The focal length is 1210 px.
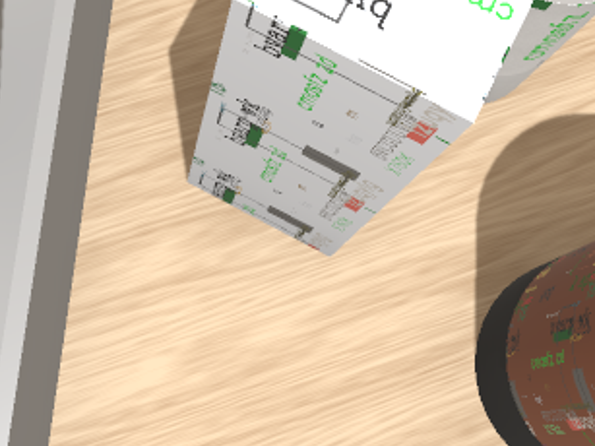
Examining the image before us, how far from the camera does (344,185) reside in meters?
0.387

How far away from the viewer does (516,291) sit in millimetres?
467

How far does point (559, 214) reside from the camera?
0.504 metres

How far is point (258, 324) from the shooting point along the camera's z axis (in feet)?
1.568
